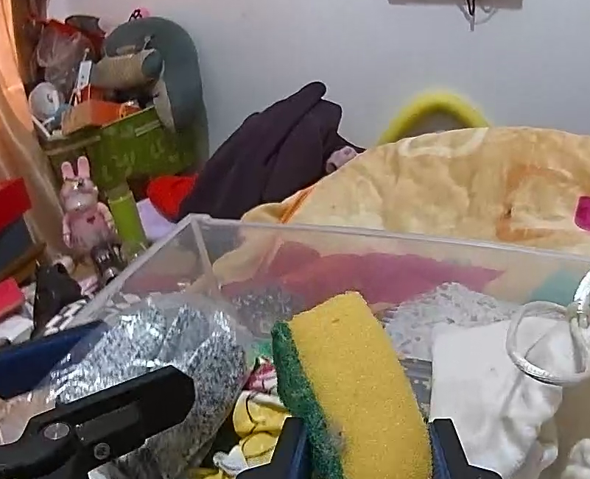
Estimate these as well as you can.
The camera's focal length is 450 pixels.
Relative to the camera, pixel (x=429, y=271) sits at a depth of 19.6 cm.
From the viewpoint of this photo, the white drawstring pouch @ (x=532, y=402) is 9.7 cm away.
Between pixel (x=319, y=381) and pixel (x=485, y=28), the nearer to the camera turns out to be pixel (x=319, y=381).
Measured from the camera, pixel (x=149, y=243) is 105.6 cm away.
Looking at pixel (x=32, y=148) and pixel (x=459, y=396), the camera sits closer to pixel (x=459, y=396).
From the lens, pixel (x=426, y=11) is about 127.2 cm away.
